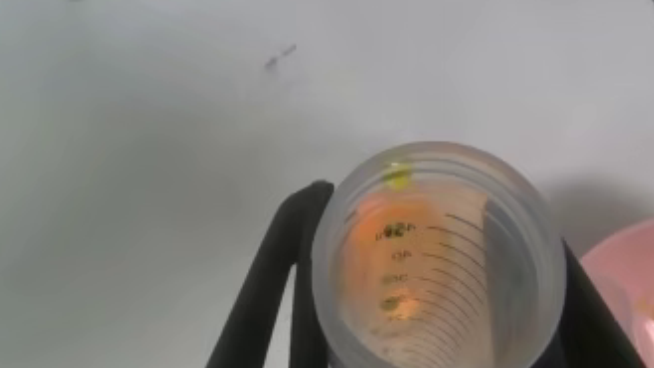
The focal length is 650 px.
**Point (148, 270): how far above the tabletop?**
about 0mm

